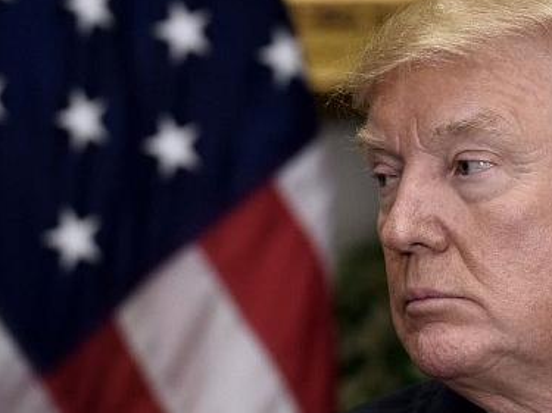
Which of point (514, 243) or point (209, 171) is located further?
point (209, 171)

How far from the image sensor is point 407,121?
14.9 ft

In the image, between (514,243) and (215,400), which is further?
(215,400)

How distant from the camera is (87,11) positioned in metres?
7.24

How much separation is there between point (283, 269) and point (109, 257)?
1.36 feet

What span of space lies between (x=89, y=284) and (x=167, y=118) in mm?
393

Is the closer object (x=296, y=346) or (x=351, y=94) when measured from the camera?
(x=351, y=94)

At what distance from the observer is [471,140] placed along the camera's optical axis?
4.46m

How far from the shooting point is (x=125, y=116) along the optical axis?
730 centimetres

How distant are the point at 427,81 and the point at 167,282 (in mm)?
2785

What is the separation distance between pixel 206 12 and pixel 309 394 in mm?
849

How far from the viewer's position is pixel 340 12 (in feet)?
44.4

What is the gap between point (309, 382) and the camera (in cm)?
742

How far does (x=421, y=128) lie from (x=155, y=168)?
2777 mm

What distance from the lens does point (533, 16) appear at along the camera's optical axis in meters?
4.57

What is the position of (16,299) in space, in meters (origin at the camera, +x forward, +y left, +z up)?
(7.08, 0.53, -0.19)

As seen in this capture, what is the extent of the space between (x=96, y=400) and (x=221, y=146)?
0.62m

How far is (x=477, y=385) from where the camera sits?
15.2 feet

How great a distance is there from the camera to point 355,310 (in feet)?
42.7

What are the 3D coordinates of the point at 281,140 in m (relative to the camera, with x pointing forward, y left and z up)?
(7.46, -0.01, 0.14)

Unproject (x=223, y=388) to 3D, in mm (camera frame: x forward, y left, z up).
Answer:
(7312, 112, -386)
